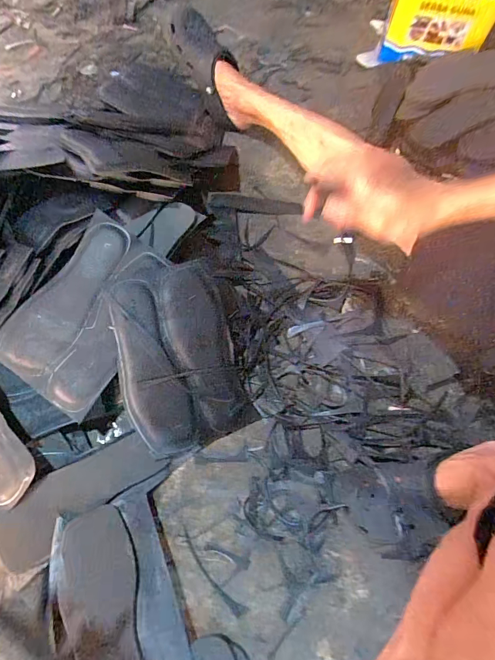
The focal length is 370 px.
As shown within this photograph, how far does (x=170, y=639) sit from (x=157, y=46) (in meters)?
1.454

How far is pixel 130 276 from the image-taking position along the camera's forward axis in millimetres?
563

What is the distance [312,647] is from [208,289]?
53.6cm

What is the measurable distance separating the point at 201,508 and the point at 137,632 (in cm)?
16.2

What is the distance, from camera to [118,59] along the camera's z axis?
3.229ft

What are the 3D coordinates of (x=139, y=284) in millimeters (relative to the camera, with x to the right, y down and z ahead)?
(-172, -71, 569)

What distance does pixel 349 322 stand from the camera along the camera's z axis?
26.32 inches

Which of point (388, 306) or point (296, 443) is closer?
point (296, 443)

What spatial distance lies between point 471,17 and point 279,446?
110.1 cm

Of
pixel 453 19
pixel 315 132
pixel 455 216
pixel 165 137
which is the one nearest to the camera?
pixel 455 216

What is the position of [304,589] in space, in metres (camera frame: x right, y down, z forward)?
(0.076, 0.359, 0.522)

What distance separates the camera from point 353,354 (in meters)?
0.638

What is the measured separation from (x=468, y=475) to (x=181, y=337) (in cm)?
43.1

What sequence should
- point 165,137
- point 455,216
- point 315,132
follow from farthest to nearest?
point 165,137 → point 315,132 → point 455,216

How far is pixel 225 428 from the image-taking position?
0.595m

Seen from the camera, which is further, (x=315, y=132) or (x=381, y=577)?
(x=315, y=132)

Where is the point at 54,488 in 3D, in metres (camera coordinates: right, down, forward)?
(-0.268, 0.220, 0.491)

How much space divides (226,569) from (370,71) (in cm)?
116.1

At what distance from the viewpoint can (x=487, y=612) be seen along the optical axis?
0.263 meters

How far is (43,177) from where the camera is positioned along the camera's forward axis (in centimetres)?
56.2

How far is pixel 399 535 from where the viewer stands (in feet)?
1.759

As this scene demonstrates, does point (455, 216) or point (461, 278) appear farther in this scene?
point (461, 278)

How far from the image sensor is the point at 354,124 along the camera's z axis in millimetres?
1045
